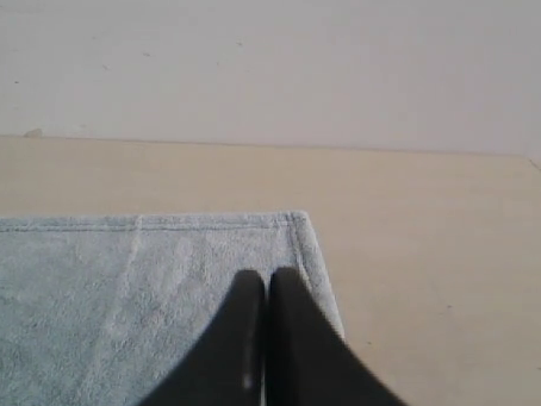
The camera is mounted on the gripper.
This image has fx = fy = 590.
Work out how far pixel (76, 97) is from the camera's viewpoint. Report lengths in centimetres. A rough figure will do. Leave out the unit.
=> 66
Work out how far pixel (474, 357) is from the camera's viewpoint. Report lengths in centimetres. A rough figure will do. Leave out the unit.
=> 42
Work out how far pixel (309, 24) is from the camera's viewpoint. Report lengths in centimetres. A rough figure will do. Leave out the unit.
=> 62
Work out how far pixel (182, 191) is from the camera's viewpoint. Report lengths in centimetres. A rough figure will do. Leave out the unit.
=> 59
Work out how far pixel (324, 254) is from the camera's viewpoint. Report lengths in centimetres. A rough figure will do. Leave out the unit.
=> 51
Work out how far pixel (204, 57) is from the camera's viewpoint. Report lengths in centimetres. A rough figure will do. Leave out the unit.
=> 64
